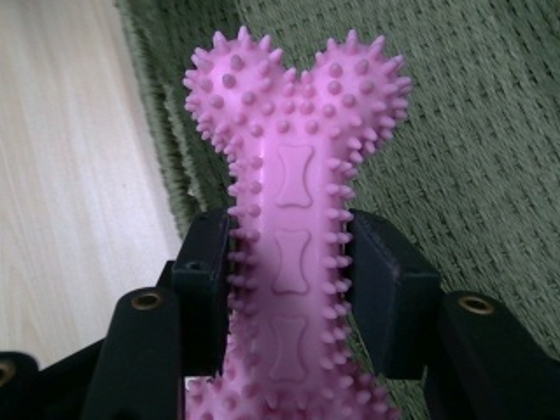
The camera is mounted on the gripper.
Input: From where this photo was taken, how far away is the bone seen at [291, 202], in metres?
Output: roughly 0.08 m
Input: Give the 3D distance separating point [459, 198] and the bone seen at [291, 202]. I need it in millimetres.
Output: roughly 210 mm
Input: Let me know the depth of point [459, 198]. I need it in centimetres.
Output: roughly 25 cm
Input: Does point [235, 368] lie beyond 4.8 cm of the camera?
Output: yes
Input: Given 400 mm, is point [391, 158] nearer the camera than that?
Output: yes
